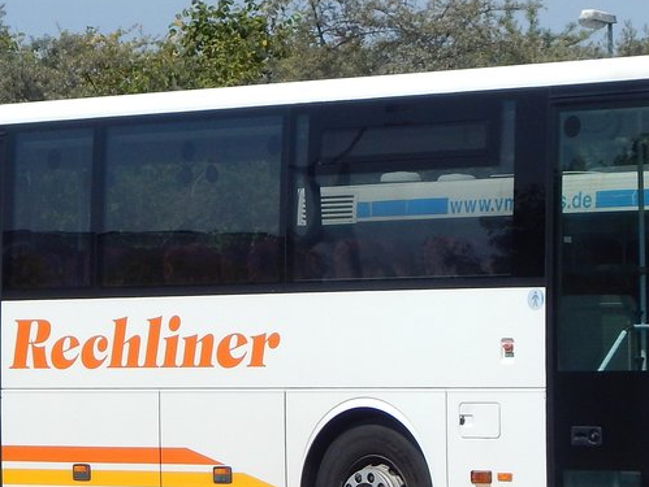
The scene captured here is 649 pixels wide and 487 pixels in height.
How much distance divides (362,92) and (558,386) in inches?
96.6

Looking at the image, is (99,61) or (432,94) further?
(99,61)

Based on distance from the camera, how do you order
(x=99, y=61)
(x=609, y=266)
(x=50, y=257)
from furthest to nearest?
(x=99, y=61)
(x=50, y=257)
(x=609, y=266)

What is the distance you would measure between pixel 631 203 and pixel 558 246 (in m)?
0.57

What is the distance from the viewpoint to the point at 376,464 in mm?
14937

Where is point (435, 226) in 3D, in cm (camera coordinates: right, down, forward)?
(72, -11, 1464)

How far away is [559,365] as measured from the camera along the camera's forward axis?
14019 mm

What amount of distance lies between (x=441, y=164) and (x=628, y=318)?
1.72 metres

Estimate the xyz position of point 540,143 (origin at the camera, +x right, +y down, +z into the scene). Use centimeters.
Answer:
(136, -63, 1424)

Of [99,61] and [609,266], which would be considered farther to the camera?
[99,61]

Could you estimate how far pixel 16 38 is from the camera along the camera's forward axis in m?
52.5

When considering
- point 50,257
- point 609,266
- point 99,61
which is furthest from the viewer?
point 99,61

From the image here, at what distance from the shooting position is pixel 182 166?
15.7 meters

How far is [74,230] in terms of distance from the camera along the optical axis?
1620 cm

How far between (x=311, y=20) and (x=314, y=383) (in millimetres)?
27760

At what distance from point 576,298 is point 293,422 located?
236cm

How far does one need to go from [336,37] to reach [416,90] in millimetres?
27713

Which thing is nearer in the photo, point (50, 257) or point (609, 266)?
point (609, 266)

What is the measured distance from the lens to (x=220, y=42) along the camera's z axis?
4475 centimetres

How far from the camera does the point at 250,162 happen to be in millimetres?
15437

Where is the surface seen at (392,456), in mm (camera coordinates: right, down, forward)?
(444, 1405, 14832)

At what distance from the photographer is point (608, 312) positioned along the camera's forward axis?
13.8 meters

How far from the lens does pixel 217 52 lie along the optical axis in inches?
1725
